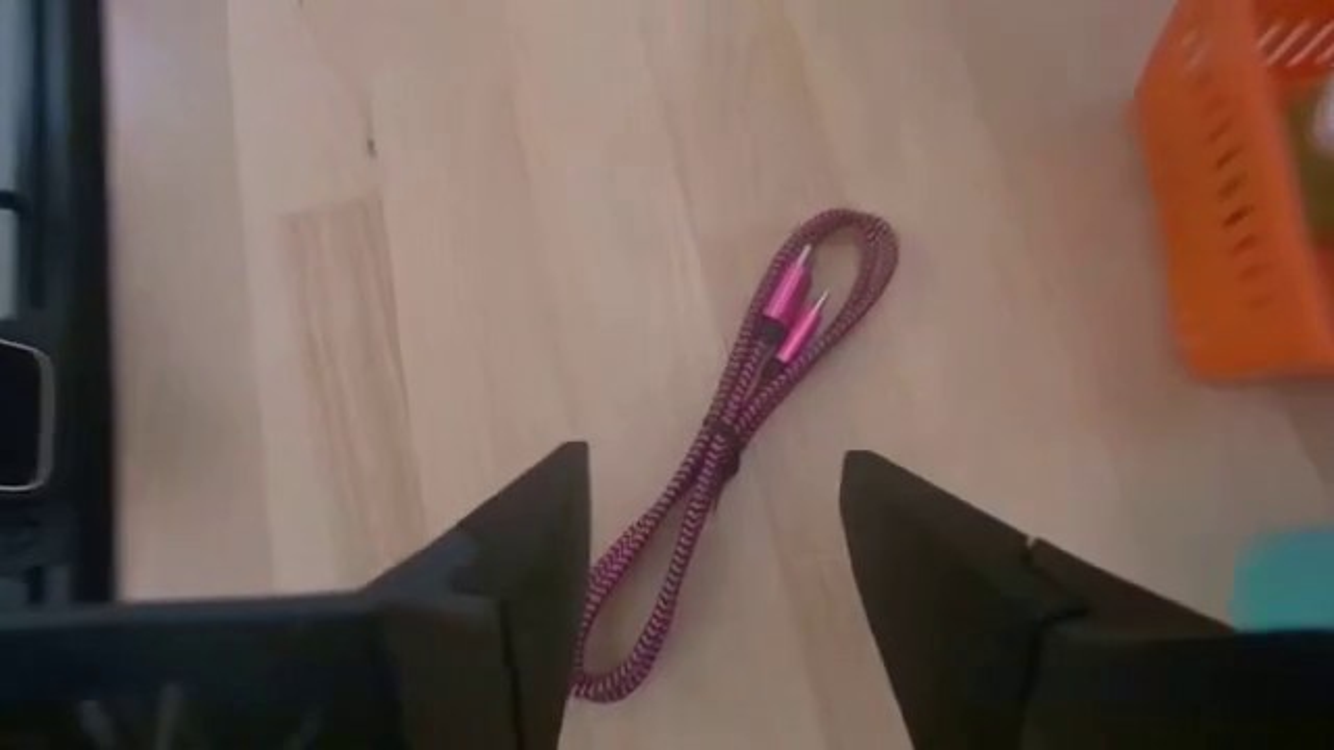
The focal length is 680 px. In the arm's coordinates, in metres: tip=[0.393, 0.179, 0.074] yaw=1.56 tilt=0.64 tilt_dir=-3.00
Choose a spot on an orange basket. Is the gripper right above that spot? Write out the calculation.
Orange basket: pixel (1243, 53)
Where the gripper would land: (738, 521)
Offset right in the image ≈ 0.115 m
Offset up in the image ≈ 0.098 m
Image right, in the arm's axes = (cos(yaw), sin(yaw)) = (cos(1.56), sin(1.56)) = (0.011, 1.000)
Image up, in the arm's axes = (-sin(yaw), cos(yaw)) = (-1.000, 0.011)
Move = offset right * image right + offset up * image up = 0.115 * (0.011, 1.000) + 0.098 * (-1.000, 0.011) = (-0.097, 0.116) m
Target = tip + move = (0.393, 0.179) + (-0.097, 0.116) = (0.296, 0.295) m
Length of the move = sqrt((-0.097)^2 + 0.116^2) = 0.151 m
Lined up (within 0.02 m)? 0.151 >= 0.02, so no
